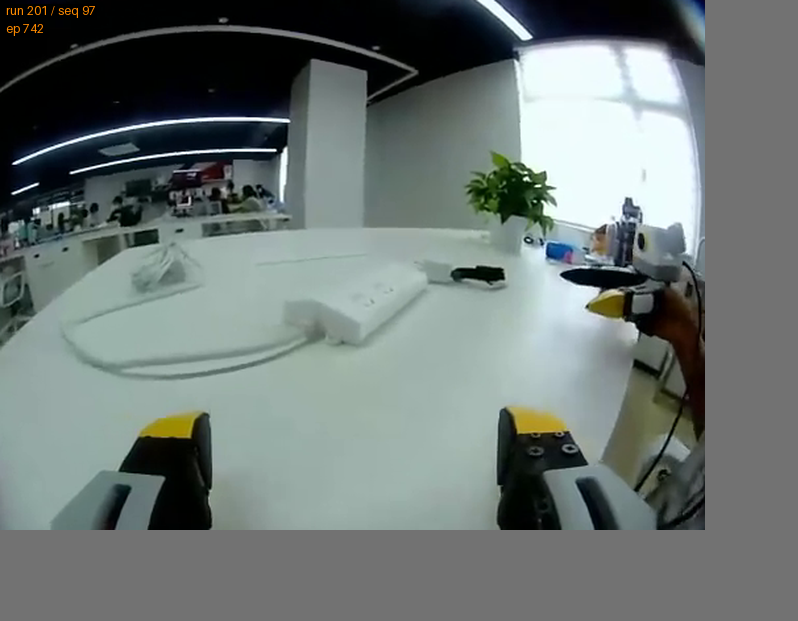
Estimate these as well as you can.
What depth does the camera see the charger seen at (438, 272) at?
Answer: That's 17.1 inches.
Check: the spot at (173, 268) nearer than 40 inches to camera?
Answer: yes
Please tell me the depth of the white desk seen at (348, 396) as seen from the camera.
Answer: Maybe 6.6 inches.
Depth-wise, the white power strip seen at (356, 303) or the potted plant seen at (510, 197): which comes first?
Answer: That would be the white power strip.
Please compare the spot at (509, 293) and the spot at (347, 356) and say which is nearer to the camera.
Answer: It looks like the spot at (347, 356) is nearer.
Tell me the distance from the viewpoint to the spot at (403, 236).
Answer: That's 40.8 inches.
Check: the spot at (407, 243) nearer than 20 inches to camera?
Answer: no
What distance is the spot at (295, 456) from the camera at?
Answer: It's 4.4 inches away.
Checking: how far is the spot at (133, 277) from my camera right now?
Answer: Approximately 13.7 inches.
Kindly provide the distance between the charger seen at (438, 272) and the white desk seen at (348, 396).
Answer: 12.3 inches
